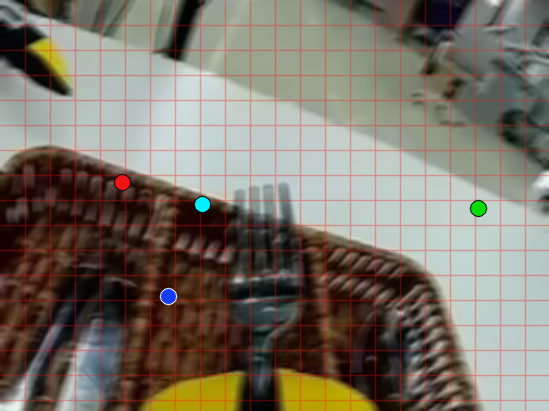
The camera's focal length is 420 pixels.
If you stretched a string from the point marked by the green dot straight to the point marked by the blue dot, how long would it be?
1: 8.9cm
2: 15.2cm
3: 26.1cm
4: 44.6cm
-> 4
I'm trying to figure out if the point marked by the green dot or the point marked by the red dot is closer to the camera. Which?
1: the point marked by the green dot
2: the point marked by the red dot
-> 2
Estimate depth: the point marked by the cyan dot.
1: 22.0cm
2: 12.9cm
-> 1
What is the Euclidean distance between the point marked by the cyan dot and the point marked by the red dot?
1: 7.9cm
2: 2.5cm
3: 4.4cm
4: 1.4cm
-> 3
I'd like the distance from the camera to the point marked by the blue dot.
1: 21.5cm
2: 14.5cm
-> 1
